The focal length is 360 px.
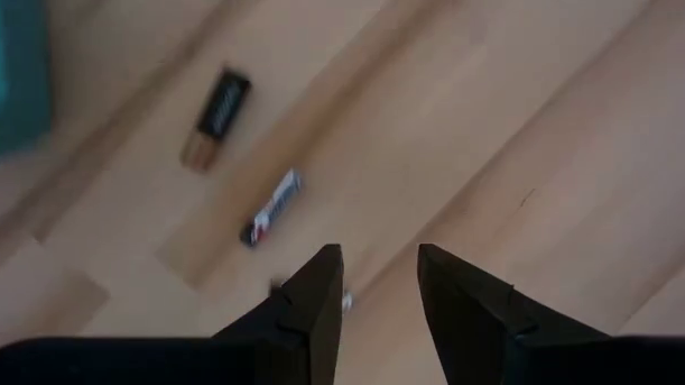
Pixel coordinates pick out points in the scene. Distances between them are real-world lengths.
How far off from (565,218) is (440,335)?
0.152 metres

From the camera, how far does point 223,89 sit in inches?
6.23

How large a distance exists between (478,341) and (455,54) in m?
0.148

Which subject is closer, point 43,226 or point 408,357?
point 43,226

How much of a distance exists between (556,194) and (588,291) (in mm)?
65

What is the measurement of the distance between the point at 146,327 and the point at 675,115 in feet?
0.999

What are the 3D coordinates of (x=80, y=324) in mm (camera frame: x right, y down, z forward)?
(-134, 67, 184)

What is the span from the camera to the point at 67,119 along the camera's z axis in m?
0.165

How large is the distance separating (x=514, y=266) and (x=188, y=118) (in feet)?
0.615

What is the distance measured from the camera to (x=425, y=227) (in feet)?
0.631

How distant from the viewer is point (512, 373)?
0.187 feet

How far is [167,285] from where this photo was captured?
0.184 m

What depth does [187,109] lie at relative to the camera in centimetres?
17.0

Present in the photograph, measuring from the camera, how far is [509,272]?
0.202 meters

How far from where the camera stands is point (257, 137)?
17.5cm

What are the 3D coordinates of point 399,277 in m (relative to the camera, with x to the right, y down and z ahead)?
(0.031, 0.046, 0.196)

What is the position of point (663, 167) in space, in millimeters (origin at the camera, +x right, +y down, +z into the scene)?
(179, -14, 199)

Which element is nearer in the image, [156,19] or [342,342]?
[156,19]

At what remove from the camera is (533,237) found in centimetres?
19.9

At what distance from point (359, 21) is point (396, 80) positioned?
0.104ft
